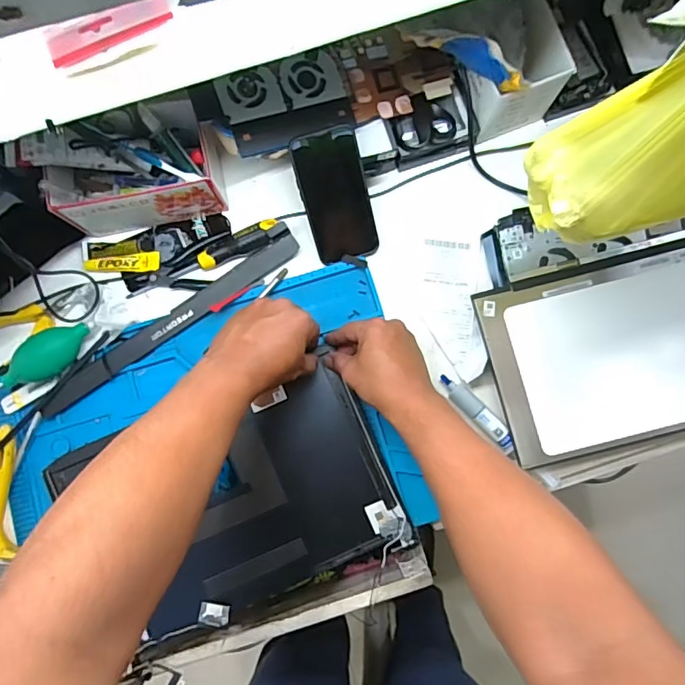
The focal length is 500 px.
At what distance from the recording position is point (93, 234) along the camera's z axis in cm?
61.7

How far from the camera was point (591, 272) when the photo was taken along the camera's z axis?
1.895 feet

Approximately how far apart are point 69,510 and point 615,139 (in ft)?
1.374

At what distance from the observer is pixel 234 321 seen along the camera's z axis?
489mm

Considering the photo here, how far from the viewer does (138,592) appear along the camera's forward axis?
0.294 meters

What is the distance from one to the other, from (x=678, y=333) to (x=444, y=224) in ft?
0.953

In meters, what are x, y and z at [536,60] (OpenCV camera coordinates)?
(0.230, -0.334, 0.594)

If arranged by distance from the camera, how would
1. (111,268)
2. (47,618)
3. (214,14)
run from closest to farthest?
(47,618) → (214,14) → (111,268)

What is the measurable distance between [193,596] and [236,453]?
164 mm

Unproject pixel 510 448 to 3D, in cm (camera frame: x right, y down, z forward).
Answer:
(18.8, 11.9, 56.0)

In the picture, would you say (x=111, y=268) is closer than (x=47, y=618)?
No

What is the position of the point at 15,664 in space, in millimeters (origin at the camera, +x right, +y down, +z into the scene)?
(-149, 147, 229)

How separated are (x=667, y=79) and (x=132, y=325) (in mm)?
556

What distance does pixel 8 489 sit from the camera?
568 millimetres

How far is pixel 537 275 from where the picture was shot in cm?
57.9

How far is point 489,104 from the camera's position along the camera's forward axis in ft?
1.896

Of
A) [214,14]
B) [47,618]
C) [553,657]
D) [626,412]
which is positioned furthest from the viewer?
[626,412]

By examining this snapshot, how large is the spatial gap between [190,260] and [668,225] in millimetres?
570

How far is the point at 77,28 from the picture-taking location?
324 mm

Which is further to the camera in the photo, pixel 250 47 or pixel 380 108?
pixel 380 108

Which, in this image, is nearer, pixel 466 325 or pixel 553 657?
pixel 553 657

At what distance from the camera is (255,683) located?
0.686m

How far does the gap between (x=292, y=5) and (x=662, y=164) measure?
28.2 cm
